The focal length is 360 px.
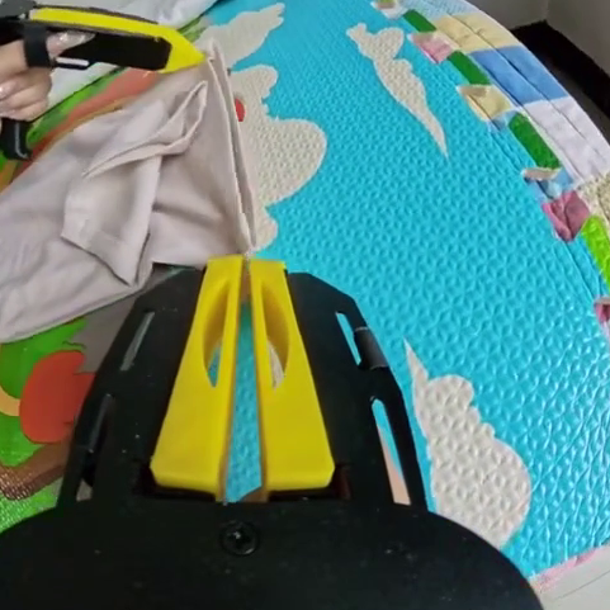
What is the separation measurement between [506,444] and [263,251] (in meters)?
0.21

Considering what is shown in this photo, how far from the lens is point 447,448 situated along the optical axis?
0.20 m

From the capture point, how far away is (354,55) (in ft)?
1.07

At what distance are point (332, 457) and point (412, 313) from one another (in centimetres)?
17.7

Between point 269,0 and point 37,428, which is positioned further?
point 269,0

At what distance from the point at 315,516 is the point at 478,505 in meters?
0.19

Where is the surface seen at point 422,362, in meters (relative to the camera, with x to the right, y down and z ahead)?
(0.074, 0.036, 0.220)

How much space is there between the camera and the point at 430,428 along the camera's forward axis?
0.21 metres

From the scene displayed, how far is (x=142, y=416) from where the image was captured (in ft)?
0.22

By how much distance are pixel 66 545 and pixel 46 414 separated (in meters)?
0.33

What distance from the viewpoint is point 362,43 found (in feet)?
1.08

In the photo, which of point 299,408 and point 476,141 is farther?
point 476,141

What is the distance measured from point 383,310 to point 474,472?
117mm

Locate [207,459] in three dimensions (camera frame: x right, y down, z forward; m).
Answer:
(-0.017, 0.030, 0.063)

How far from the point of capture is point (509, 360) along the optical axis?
206 mm

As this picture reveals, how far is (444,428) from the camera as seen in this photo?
8.08 inches

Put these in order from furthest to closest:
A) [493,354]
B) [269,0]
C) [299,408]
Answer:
[269,0], [493,354], [299,408]

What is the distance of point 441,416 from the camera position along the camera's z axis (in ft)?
0.68

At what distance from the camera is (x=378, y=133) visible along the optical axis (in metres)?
0.28

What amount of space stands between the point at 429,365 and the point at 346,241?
10.4cm

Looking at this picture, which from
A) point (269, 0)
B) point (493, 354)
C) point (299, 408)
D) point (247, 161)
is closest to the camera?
point (299, 408)

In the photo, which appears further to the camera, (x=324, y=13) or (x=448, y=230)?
(x=324, y=13)

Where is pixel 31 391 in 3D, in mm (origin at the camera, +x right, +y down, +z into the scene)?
(-277, 98, 296)
